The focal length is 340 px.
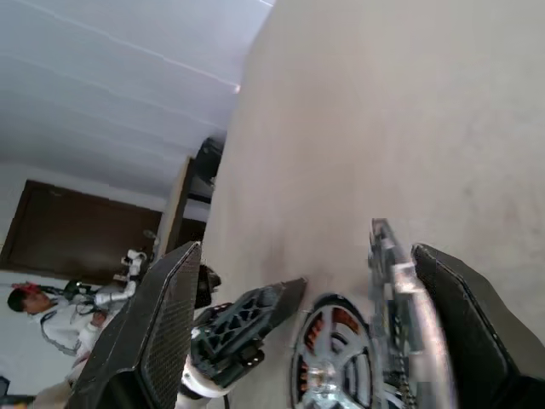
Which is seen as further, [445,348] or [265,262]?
[265,262]

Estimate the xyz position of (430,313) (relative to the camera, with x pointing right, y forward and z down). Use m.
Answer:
(0.037, 0.076, 0.025)

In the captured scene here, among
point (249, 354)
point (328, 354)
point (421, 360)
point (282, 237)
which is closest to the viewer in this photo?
point (421, 360)

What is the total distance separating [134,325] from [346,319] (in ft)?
0.443

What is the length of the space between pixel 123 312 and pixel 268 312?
0.179m

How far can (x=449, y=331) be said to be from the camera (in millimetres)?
75

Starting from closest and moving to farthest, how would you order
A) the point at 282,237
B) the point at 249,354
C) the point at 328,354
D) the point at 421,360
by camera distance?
the point at 421,360, the point at 328,354, the point at 249,354, the point at 282,237

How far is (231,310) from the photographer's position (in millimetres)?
255

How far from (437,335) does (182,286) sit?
0.060m

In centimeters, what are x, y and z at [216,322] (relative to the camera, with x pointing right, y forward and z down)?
(-3.8, 25.3, 8.9)

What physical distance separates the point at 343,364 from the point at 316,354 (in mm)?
27

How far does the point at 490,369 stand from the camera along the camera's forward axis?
0.203 feet

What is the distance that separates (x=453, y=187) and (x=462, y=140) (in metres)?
0.023

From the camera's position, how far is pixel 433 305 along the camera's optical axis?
0.267 ft

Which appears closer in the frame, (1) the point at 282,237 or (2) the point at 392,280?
(2) the point at 392,280

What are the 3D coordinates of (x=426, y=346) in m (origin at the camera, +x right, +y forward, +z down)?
(0.034, 0.071, 0.030)

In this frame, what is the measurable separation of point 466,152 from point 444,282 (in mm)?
97

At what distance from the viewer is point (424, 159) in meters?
0.176

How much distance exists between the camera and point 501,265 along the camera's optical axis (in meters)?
0.123

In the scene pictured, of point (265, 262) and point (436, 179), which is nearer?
point (436, 179)

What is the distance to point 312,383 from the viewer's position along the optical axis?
19.3cm

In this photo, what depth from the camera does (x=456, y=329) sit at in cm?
7.2

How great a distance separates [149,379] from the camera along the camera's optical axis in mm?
62
